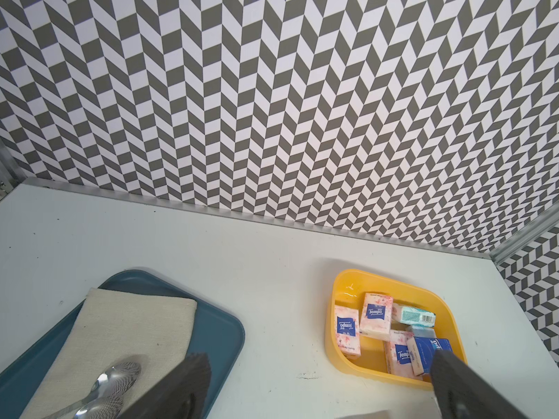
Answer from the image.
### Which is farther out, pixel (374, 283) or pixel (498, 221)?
When pixel (374, 283) and pixel (498, 221) are compared by camera distance, the farther is pixel (498, 221).

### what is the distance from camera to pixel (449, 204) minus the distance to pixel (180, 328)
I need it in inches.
With pixel (180, 328) set to zero depth, pixel (449, 204) sits at 6.9 inches.

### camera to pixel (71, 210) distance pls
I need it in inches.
The picture puts pixel (71, 210) at a depth of 18.3 inches.

